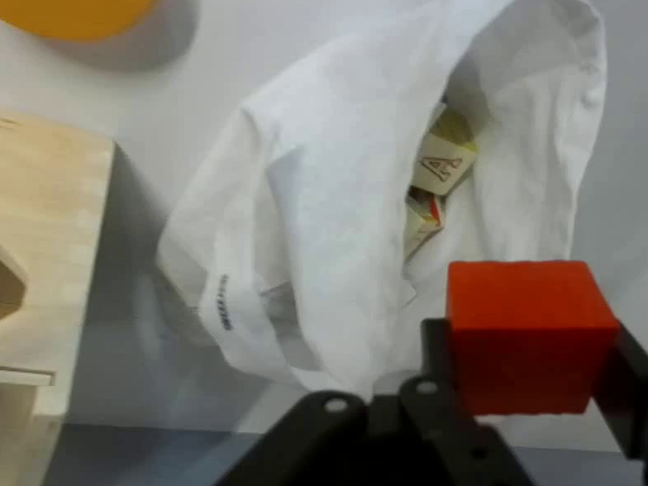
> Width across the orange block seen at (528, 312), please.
0.041 metres
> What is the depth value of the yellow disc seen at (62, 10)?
0.214 metres
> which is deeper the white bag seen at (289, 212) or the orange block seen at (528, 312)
the white bag
